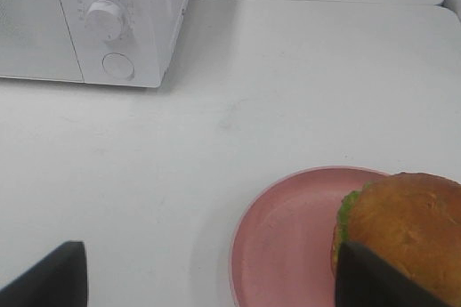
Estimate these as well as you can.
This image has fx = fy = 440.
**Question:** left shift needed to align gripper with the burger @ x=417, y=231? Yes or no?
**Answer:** no

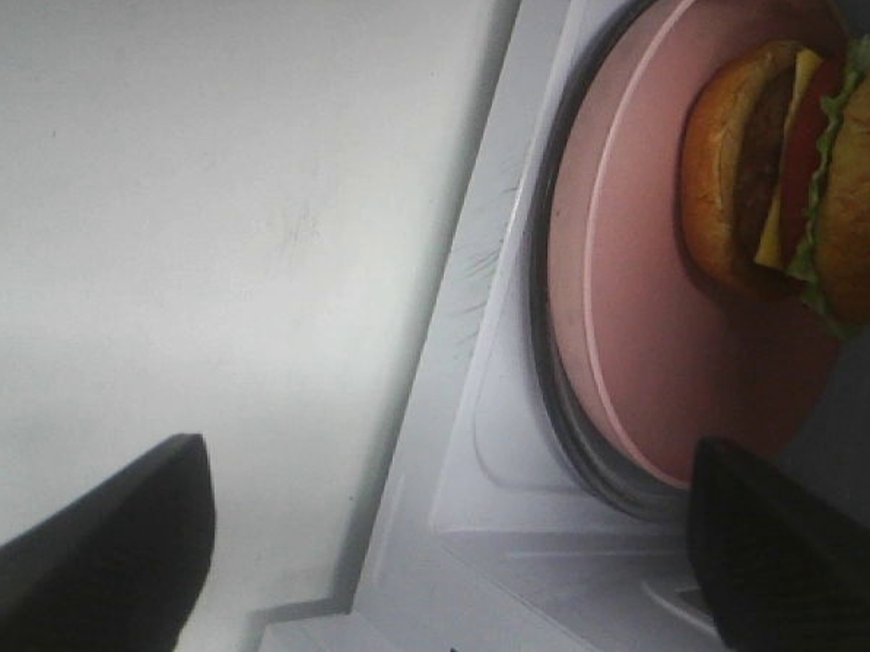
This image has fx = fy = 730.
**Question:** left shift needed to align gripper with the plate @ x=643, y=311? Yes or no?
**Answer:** no

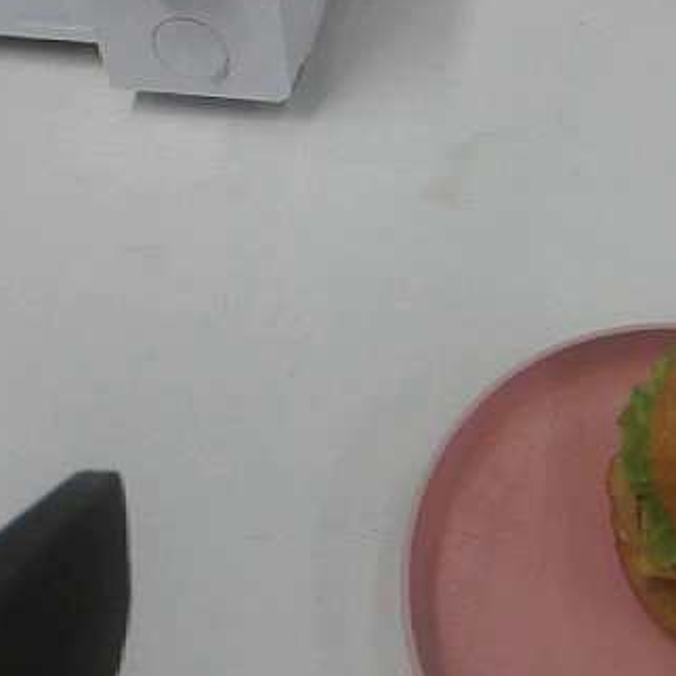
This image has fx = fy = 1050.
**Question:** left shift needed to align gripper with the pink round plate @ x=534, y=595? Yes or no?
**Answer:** no

